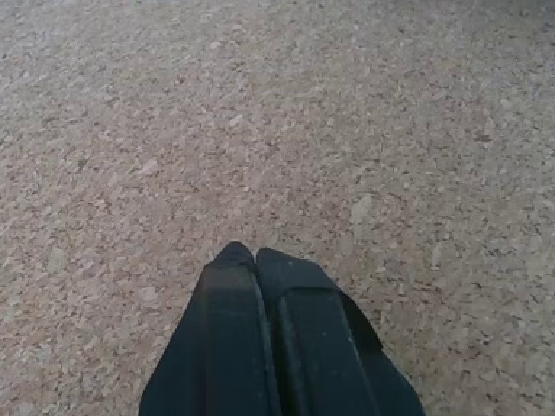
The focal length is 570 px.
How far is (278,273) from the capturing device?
0.297 ft

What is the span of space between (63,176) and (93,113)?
2.4cm

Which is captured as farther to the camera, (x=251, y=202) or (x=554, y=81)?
(x=554, y=81)

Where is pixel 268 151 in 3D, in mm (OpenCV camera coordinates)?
(-2, -13, 134)

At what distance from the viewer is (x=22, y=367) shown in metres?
0.10

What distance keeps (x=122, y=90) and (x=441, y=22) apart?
0.300 ft

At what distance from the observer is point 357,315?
0.08 meters

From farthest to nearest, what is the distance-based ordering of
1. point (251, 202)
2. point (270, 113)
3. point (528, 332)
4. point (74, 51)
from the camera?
1. point (74, 51)
2. point (270, 113)
3. point (251, 202)
4. point (528, 332)

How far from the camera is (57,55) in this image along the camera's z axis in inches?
6.59

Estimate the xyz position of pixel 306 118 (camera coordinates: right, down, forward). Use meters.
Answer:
(0.007, -0.022, 0.141)

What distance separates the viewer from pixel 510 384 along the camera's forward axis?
94 mm

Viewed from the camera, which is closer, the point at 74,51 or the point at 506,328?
the point at 506,328

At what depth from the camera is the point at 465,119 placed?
0.14 metres

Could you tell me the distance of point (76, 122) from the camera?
14.5cm

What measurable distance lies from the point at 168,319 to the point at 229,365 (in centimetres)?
4.0

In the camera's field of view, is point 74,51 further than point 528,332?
Yes

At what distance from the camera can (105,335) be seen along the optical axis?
101 millimetres

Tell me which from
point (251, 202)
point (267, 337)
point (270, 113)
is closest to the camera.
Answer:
point (267, 337)

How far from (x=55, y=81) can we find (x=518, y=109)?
121 mm

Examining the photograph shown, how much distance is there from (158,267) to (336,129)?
5.5 centimetres

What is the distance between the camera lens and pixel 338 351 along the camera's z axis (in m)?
0.07

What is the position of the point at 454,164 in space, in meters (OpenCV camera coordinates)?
(0.038, -0.009, 0.129)

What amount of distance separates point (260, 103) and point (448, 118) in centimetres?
4.5
